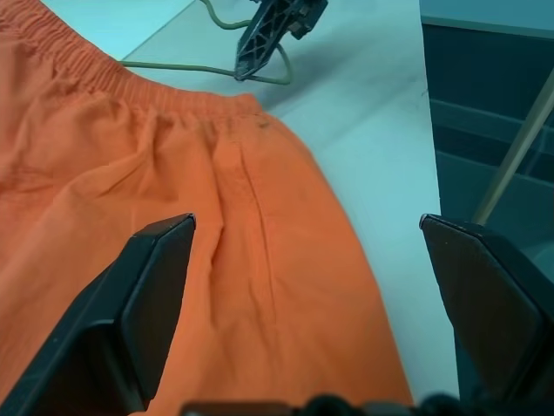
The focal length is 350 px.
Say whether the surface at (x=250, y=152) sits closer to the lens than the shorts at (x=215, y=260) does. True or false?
false
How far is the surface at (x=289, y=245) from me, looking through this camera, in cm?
Around 20.4 centimeters.
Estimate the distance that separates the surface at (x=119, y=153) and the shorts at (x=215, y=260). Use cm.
That's roughly 10.9 centimeters.
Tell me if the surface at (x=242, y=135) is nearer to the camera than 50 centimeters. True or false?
true
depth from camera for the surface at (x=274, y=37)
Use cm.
The camera is 29.2 centimeters from the surface at (x=274, y=37).
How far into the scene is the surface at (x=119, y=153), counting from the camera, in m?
Roughly 0.241 meters.
